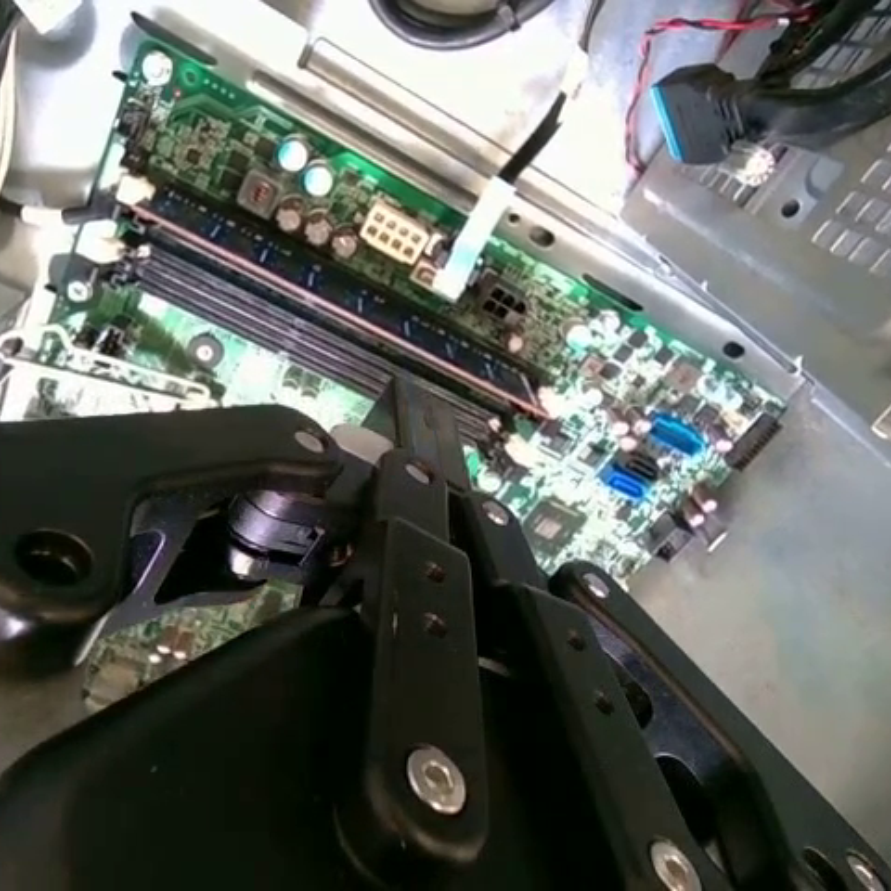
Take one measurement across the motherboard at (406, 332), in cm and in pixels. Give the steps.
Physical size ≈ 23.7 cm
Endpoints: (101, 225), (754, 454)
Size in pixels = √((754 − 101)² + (454 − 225)²) = 692 px
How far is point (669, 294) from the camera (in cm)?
25.3
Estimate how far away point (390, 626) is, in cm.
7.8
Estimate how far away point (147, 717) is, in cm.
6.3
